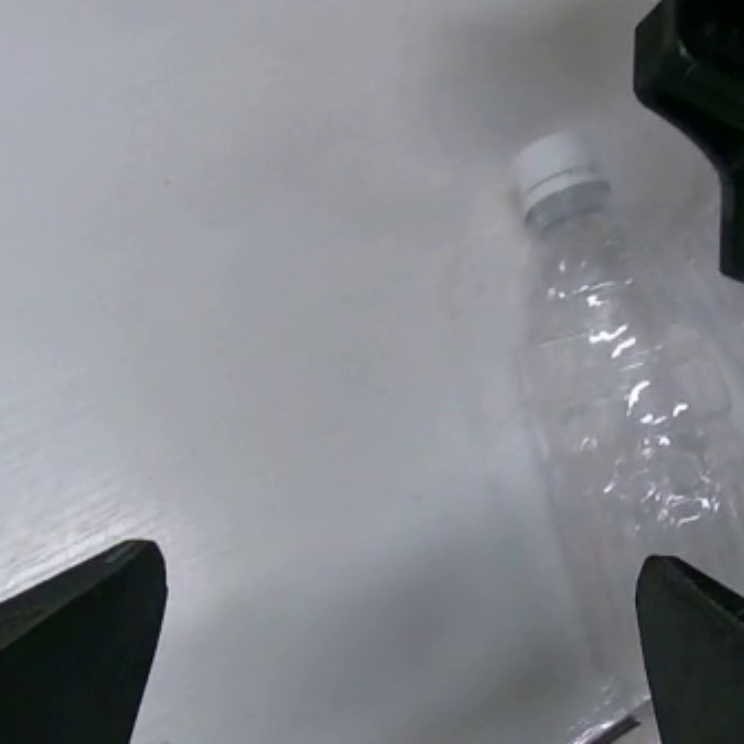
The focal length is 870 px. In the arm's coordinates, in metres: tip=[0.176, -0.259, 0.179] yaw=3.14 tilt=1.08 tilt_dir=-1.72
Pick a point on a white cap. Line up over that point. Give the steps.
White cap: at (556, 164)
Where the gripper would land: (295, 601)
Offset right in the picture: about 0.083 m
Offset up in the picture: about 0.153 m
Picture right, in the arm's axes = (cos(yaw), sin(yaw)) = (cos(3.14), sin(3.14)) = (-1.000, 0.002)
Picture up, in the arm's axes = (-sin(yaw), cos(yaw)) = (-0.002, -1.000)
Move = offset right * picture right + offset up * picture up = 0.083 * (-1.000, 0.002) + 0.153 * (-0.002, -1.000) = (-0.083, -0.153) m
Target = tip + move = (0.176, -0.259) + (-0.083, -0.153) = (0.093, -0.412) m
Distance to move = sqrt((-0.083)^2 + (-0.153)^2) = 0.174 m
Lined up already (within 0.02 m)? 0.174 >= 0.02, so no
